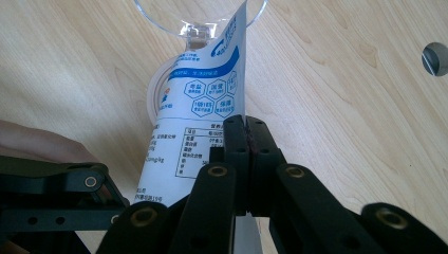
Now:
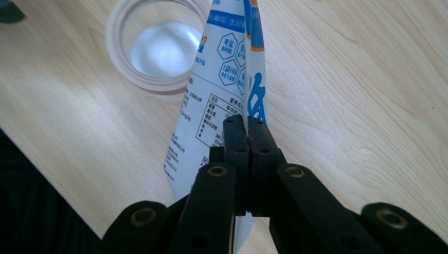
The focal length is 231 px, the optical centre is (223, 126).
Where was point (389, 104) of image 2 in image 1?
[375, 159]
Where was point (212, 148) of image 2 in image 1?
on the gripper
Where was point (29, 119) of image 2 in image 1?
hidden
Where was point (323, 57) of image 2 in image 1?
[322, 114]
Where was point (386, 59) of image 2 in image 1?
[374, 120]
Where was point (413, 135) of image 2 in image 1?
[393, 189]
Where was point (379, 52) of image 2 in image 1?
[369, 113]
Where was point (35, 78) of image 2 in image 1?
[56, 110]
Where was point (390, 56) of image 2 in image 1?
[378, 118]
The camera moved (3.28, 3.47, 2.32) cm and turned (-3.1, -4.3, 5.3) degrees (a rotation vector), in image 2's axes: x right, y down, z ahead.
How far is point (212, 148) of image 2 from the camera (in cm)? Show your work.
Same point in image 1: it moves with the camera, so can't triangulate
Estimated depth ~ 9.6 cm
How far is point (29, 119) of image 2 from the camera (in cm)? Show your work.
Same point in image 1: hidden, so can't triangulate
Estimated depth ~ 24.3 cm
